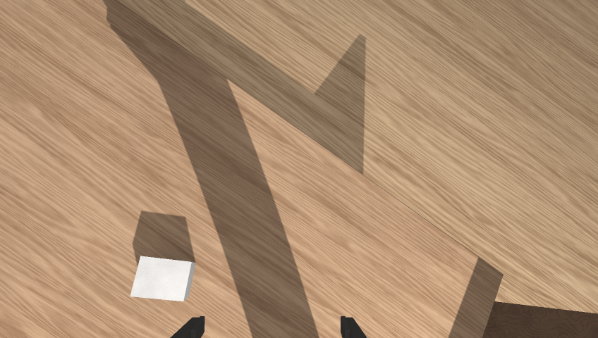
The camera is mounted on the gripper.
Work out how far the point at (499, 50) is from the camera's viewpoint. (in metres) That's 1.811 metres.
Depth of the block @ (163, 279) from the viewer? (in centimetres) It's 32.7 centimetres away.
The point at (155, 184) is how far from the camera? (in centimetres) 40.9 centimetres or so.
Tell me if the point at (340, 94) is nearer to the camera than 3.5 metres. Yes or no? Yes
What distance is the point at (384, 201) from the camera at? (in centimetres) 47.6 centimetres from the camera.
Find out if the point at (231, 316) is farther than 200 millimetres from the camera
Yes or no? Yes
